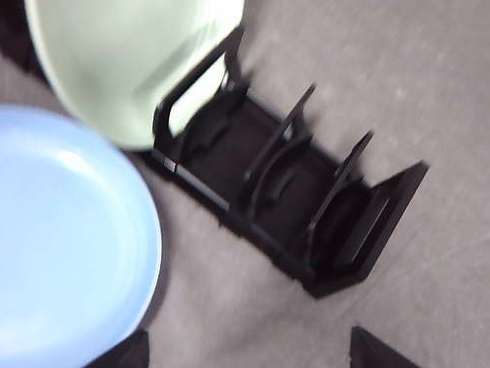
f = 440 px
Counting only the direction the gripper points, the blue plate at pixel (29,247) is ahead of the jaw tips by 19 cm.
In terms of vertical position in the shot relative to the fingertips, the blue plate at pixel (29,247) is further up.
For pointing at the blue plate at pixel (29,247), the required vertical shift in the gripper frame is down.
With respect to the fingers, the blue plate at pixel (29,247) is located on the left.
